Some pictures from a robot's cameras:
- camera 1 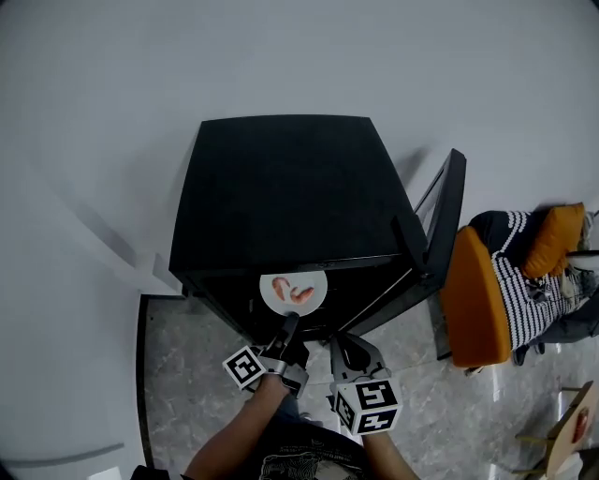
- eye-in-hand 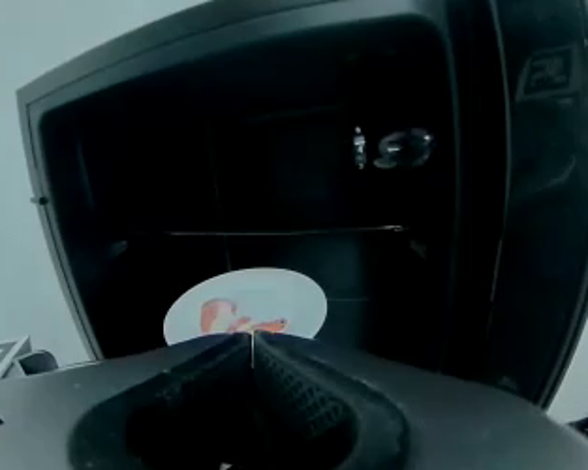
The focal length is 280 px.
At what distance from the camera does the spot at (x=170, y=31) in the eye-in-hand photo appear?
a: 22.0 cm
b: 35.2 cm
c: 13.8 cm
c
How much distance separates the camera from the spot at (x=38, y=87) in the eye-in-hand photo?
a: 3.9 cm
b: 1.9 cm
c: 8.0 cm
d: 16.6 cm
d
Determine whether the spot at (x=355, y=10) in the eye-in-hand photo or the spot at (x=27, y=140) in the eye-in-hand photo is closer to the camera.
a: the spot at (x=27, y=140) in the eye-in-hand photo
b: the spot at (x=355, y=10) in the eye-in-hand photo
b
